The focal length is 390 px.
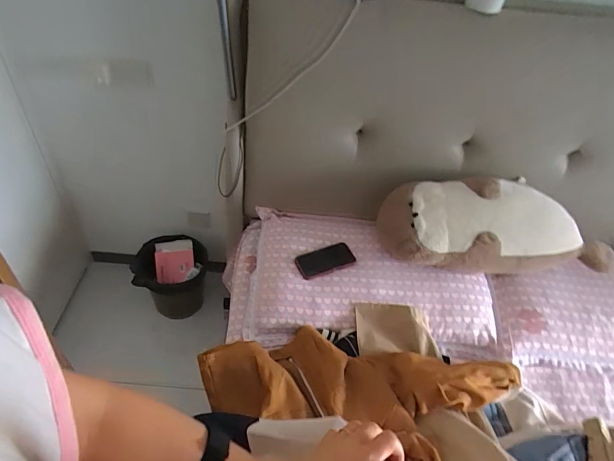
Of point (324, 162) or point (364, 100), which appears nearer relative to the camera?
point (364, 100)

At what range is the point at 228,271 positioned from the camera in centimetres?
144.1

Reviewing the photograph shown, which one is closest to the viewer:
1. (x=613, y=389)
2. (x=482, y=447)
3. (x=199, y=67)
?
(x=482, y=447)

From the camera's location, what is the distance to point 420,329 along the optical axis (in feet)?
3.235

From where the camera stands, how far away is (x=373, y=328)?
3.303ft

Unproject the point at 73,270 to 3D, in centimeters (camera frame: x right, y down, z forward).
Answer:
(-94.0, 15.9, 149.8)

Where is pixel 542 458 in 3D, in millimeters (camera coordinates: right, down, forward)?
(451, 438, 787)

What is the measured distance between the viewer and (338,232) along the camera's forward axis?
1.146 metres

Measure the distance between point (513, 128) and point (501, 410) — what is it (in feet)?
2.237

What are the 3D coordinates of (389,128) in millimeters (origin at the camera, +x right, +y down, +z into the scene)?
(220, -273, 1067)

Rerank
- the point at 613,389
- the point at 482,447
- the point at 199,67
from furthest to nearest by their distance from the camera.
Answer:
the point at 613,389 → the point at 199,67 → the point at 482,447

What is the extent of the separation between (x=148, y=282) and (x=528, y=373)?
1158 mm

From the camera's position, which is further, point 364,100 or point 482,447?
point 364,100

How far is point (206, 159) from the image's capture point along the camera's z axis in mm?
1209

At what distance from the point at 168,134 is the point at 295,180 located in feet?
1.383

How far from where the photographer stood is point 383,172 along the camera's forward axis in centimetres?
113.0

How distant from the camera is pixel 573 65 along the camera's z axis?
91.4cm

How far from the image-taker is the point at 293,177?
1183mm

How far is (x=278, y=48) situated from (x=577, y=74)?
0.672 metres

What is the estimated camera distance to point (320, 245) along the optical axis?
1.108m

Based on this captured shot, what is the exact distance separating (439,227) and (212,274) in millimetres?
979

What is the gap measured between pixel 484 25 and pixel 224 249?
1.088 meters
